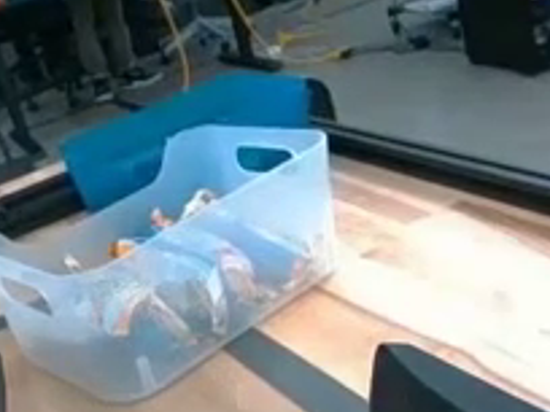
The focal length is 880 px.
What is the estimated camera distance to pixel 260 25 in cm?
584.8

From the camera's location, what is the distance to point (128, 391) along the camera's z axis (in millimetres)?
453

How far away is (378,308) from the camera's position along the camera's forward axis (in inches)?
19.39

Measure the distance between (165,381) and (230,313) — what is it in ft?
0.176

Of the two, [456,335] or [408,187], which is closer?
[456,335]

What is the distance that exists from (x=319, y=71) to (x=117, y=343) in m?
4.122

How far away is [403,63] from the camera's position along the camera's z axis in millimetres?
4177

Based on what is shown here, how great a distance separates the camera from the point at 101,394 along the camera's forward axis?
0.462 metres

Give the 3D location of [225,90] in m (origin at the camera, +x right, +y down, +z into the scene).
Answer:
(-0.047, -0.102, 0.788)

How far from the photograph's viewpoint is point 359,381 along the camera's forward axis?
431 mm

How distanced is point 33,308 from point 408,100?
10.793ft

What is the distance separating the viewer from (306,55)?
15.858 feet

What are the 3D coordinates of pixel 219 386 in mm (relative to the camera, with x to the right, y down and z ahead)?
(-30, 93, 451)

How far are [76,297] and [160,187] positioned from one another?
0.619 ft

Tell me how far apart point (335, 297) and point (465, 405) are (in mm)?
424

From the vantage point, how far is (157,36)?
493.4cm

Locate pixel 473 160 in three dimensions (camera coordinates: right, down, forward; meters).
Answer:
(0.129, -0.030, 0.621)

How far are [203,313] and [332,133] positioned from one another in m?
0.308

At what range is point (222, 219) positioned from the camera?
0.470m
